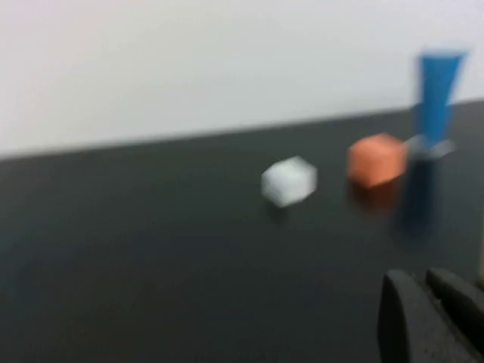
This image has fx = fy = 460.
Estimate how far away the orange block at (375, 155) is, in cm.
52.9
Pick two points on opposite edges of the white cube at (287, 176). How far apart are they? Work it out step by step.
Real span ≈ 4.9 cm
Edge pixels: (282, 160), (296, 202)
Span in pixels = √((296 − 282)² + (202 − 160)²) = 44 px
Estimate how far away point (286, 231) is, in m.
0.428
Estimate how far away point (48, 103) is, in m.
0.559
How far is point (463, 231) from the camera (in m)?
0.427
